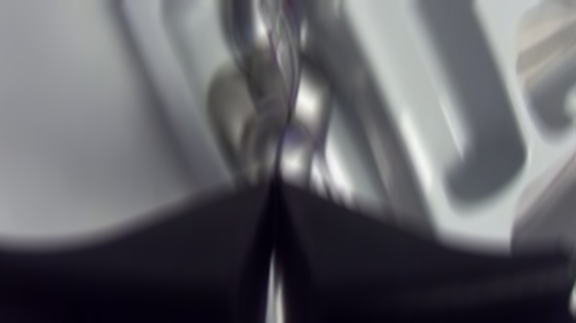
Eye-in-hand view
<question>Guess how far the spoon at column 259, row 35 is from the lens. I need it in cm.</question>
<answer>Its depth is about 15.8 cm.</answer>
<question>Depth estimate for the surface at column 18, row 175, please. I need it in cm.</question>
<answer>Roughly 15.1 cm from the viewpoint.</answer>
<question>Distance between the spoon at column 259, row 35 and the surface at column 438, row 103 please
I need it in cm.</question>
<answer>My estimate is 8.4 cm.</answer>
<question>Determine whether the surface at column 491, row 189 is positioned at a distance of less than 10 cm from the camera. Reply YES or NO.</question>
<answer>NO</answer>
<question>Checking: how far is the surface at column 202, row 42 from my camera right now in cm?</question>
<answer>It's about 16.2 cm away.</answer>
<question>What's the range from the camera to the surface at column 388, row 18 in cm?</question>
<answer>Roughly 17.2 cm from the viewpoint.</answer>
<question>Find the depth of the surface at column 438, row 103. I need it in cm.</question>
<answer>The depth is 18.2 cm.</answer>
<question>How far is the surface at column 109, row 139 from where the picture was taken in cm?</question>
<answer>I'd say 16.0 cm.</answer>
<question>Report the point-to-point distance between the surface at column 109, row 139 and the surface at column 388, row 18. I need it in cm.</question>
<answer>Just about 12.5 cm.</answer>
